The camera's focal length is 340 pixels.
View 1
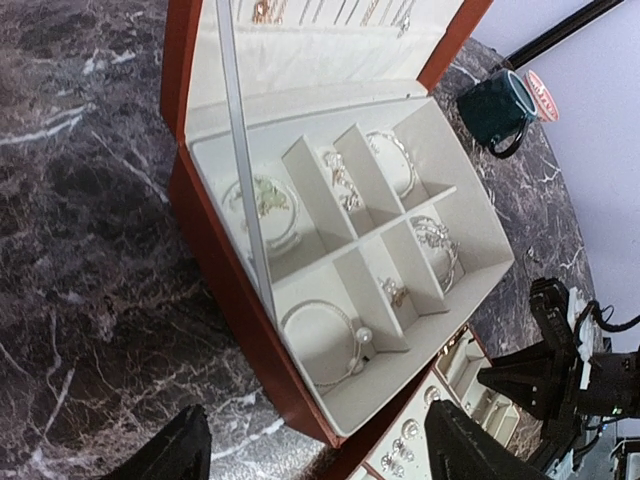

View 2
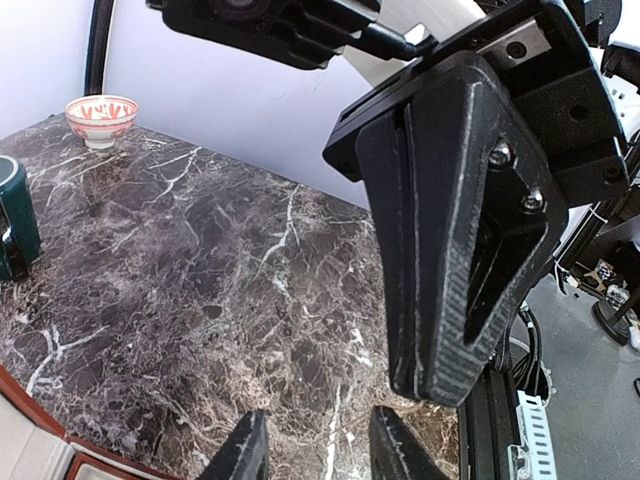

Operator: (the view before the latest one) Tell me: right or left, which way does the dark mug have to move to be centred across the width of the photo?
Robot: Left.
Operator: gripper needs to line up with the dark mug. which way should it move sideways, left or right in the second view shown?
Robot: Left.
